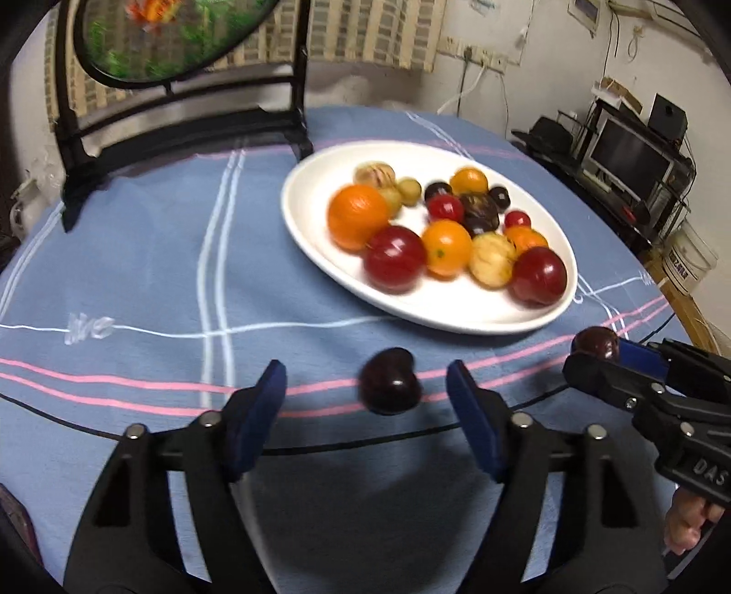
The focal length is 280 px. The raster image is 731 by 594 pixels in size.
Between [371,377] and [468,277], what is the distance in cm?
11.4

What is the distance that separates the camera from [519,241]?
0.189 meters

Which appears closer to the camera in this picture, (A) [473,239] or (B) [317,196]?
(A) [473,239]

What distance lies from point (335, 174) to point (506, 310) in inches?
7.54

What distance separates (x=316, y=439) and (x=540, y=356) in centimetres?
15.0

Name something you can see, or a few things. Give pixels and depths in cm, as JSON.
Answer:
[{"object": "table", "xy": [137, 274], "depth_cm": 16.2}]

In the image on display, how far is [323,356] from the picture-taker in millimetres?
147

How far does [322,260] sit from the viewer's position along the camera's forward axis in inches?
5.84

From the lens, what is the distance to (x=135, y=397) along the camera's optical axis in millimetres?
106

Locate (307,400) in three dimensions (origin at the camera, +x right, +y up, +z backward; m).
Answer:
(-0.029, -0.055, -0.130)

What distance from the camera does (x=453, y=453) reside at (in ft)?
0.392

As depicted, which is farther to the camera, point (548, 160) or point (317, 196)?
point (548, 160)

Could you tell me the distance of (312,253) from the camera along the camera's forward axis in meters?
0.152

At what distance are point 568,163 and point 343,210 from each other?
1.111 m

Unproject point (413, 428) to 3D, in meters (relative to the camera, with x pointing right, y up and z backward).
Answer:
(0.024, -0.069, -0.127)

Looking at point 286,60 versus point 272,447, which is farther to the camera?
point 286,60

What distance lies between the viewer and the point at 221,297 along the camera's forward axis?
0.160m

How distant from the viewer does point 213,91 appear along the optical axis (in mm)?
238
